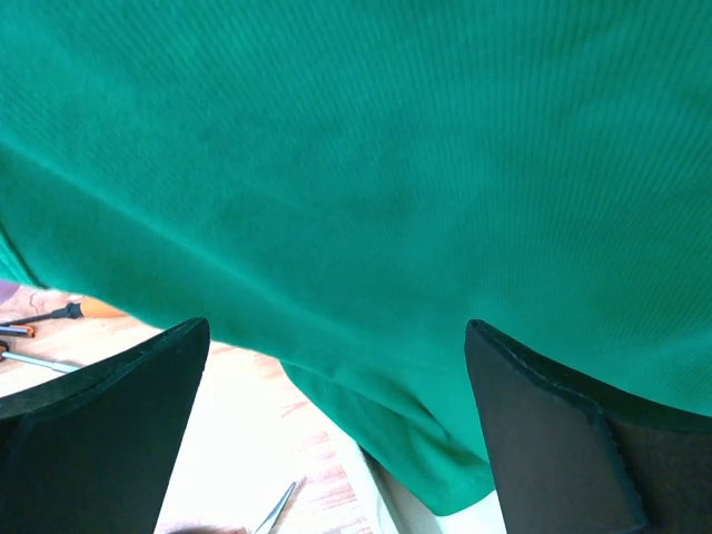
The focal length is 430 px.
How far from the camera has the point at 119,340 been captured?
41.5 centimetres

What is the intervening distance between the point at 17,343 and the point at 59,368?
0.06 m

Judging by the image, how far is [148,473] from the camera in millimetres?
108

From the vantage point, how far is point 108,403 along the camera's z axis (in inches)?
3.55

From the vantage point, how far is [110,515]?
0.300 feet

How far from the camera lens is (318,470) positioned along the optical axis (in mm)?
343

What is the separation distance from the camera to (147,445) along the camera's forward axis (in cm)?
10.7

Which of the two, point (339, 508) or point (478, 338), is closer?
point (478, 338)

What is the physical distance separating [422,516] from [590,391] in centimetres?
27.8

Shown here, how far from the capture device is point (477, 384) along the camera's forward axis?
0.14 m

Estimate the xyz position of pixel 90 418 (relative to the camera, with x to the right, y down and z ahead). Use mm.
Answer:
(-52, 31, 84)

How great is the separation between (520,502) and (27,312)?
0.51 meters

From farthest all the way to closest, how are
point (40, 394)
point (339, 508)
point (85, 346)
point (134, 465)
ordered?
1. point (85, 346)
2. point (339, 508)
3. point (134, 465)
4. point (40, 394)

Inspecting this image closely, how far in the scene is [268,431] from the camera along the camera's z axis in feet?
1.19

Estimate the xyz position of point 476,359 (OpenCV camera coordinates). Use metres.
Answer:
(0.039, 0.031, 0.137)

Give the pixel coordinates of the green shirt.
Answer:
(356, 167)

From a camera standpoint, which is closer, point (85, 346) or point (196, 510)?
point (196, 510)

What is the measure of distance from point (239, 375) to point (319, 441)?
3.60 inches
